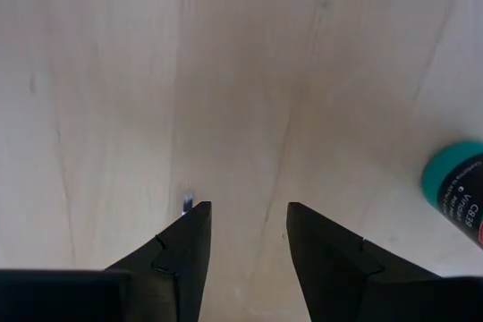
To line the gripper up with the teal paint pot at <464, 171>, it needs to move 9 centimetres right.
